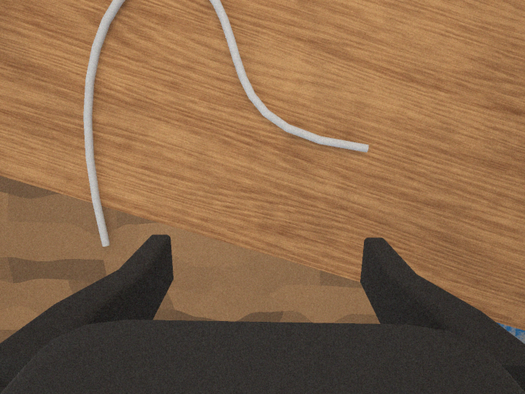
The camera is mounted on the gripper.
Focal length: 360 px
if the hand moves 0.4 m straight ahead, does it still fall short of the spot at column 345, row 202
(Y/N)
N
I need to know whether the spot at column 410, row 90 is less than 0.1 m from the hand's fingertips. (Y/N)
N
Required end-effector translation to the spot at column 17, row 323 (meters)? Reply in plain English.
The displacement from the fingertips to the spot at column 17, row 323 in the end-effector frame is 0.255 m to the left, 0.166 m down and 0.183 m forward.
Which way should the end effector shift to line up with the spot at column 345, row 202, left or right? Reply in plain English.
With the gripper as reference, the spot at column 345, row 202 sits to the right.
